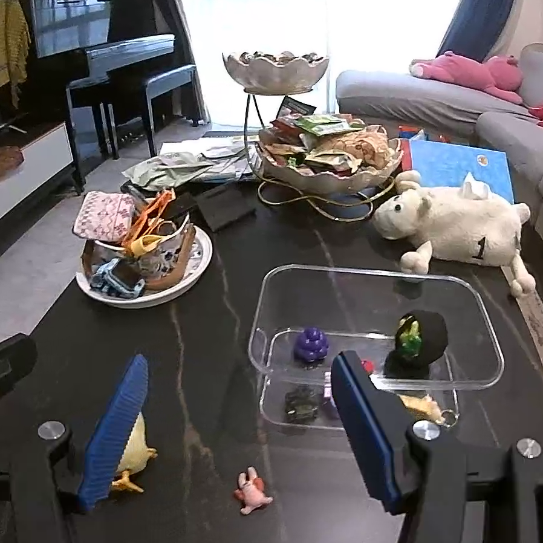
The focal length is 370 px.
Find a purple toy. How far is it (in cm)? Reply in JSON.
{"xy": [312, 342], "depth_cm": 39.5}
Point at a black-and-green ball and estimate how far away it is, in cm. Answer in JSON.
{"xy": [422, 336], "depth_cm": 34.7}
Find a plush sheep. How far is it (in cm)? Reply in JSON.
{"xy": [456, 223], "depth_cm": 50.1}
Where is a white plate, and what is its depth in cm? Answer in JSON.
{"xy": [184, 283], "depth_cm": 49.0}
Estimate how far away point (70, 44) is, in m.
1.713
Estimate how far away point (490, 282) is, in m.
0.487
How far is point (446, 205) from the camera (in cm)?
50.7
